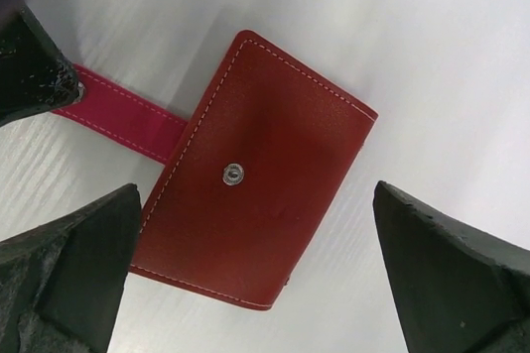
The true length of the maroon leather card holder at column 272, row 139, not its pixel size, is 10.7cm.
